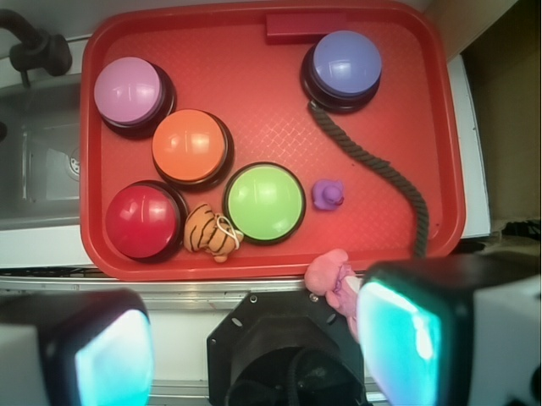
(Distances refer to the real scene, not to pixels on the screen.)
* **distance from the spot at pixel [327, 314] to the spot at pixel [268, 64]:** 27.7 cm
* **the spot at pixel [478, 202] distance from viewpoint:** 31.4 cm
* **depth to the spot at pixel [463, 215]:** 29.1 cm
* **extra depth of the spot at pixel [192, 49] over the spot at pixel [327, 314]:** 4.2 cm
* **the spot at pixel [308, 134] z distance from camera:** 30.9 cm
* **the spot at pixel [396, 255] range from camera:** 29.7 cm
